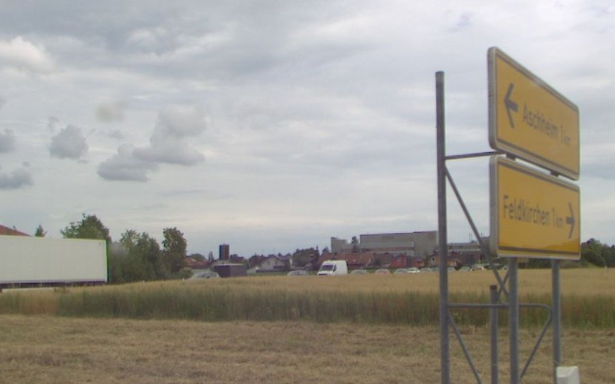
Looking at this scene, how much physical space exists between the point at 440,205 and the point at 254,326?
14.3m

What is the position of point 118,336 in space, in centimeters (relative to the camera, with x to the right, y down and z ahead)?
(-461, 338, 1719)

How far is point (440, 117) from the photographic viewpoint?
17.0 ft

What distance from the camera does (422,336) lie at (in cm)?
1671

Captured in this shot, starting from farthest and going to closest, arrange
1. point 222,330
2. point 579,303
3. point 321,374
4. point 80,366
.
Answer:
point 579,303
point 222,330
point 80,366
point 321,374

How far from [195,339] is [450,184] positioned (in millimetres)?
11900

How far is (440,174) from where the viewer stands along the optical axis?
5.12 metres

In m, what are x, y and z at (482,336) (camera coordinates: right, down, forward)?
(3.91, 3.12, 15.96)

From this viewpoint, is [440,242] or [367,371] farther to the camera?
[367,371]

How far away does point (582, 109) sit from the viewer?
620 centimetres

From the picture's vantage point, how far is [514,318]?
18931 mm

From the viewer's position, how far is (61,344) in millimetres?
15766

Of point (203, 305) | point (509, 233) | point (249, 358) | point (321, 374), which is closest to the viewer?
point (509, 233)

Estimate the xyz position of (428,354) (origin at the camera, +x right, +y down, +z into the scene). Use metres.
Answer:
(2.27, 2.93, 13.32)

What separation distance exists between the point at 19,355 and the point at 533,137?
430 inches

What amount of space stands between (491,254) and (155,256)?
73.8 meters

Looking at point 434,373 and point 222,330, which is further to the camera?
point 222,330

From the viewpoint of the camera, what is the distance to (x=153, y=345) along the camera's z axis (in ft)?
48.9

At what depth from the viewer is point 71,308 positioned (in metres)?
25.2

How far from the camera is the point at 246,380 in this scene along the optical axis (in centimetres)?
1066

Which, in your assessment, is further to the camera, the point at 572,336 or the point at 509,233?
the point at 572,336

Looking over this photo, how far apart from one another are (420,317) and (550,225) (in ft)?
49.9

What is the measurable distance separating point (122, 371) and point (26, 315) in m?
13.7
